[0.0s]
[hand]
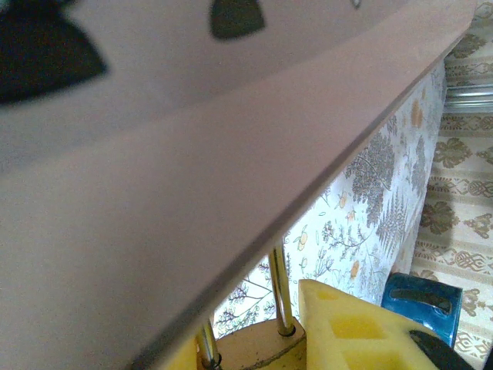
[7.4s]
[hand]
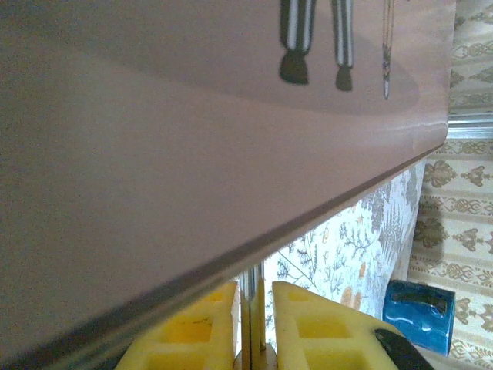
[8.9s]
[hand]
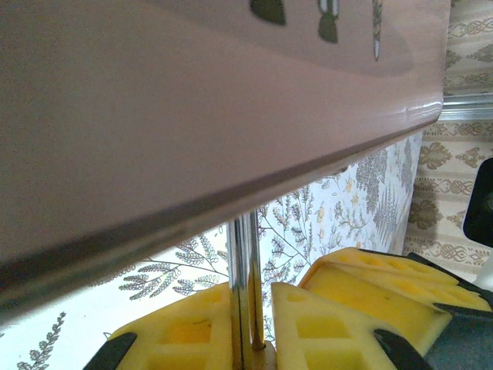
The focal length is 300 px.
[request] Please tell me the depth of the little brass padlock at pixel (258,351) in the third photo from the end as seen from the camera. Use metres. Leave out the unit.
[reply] 0.058
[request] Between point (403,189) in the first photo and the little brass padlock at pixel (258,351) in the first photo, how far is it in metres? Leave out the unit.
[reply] 0.430
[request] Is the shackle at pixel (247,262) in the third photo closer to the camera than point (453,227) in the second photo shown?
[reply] Yes
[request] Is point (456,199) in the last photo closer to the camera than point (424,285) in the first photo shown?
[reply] No
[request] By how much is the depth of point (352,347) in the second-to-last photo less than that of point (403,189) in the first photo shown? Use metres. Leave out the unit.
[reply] 0.368
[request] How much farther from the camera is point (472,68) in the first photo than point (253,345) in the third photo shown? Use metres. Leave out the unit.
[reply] 0.502
